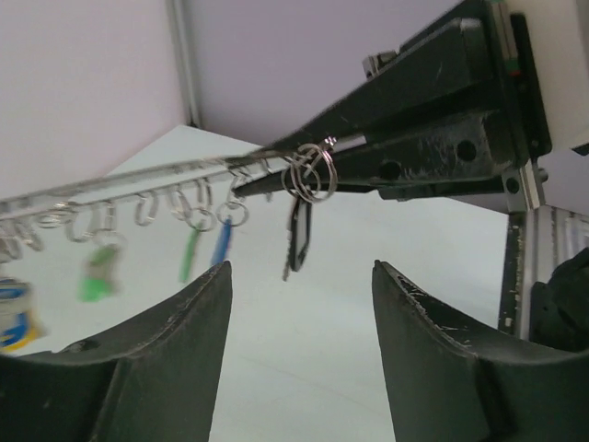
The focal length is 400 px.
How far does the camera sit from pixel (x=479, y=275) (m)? approximately 0.577 metres
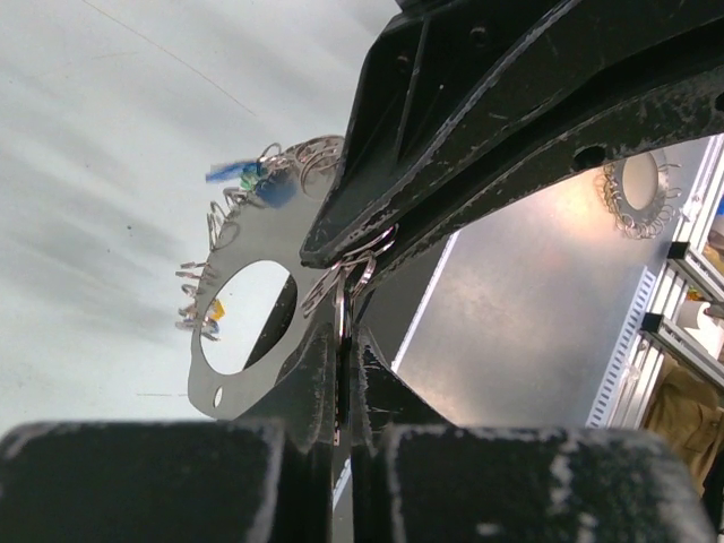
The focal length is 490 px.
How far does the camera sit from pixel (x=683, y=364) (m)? approximately 0.794 metres
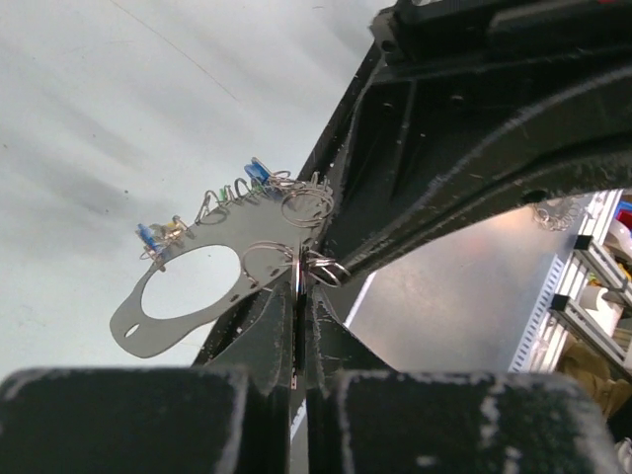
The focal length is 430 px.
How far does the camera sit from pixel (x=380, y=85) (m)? approximately 0.168 metres
